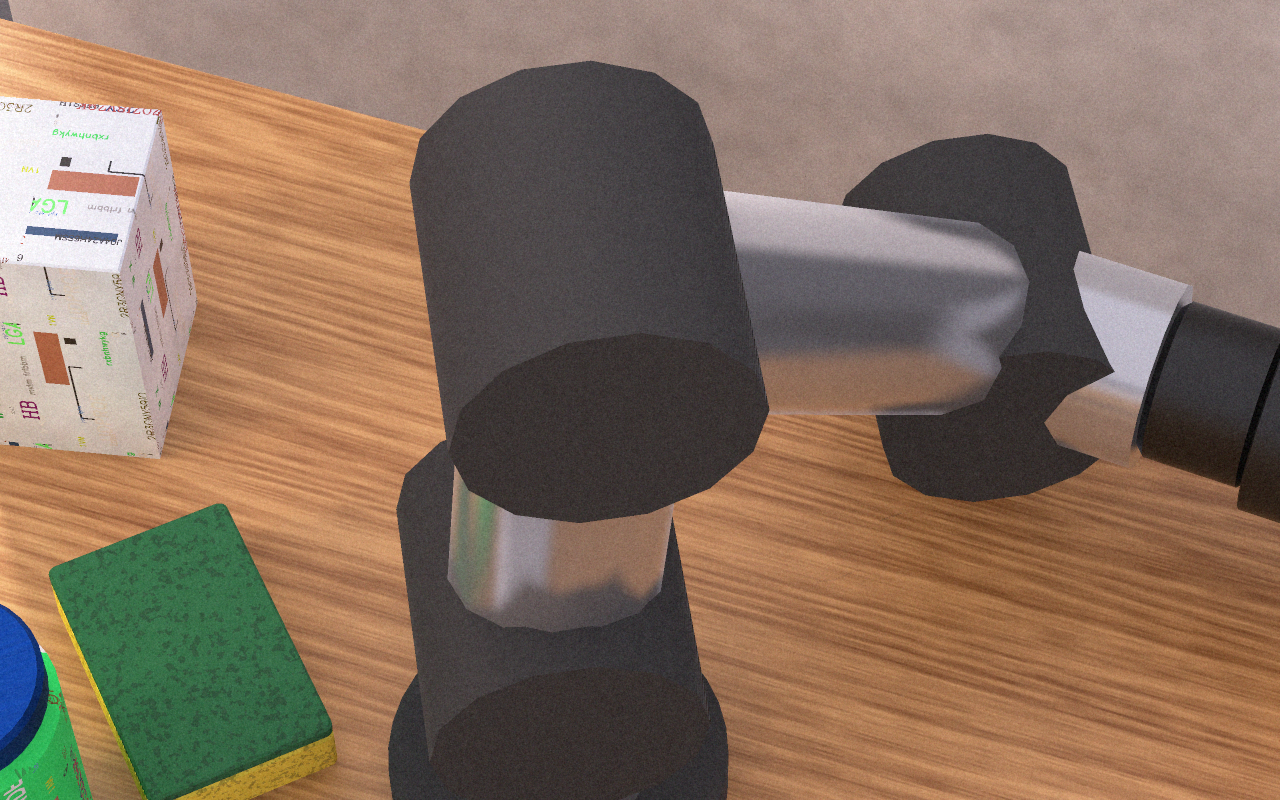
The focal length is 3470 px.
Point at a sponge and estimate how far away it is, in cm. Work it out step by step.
Position in the image: (193, 662)
Edges: (101, 706), (284, 625)
Size in the image = sqrt((284 - 101)**2 + (706 - 625)**2) = 200 px
Physical size ~ 7.3 cm
Depth = focal length * physical size / size in the image = 3470 * 7.3 / 200 = 126.7 cm
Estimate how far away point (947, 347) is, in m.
1.177
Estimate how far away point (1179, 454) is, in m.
1.249
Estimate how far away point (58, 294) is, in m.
1.271
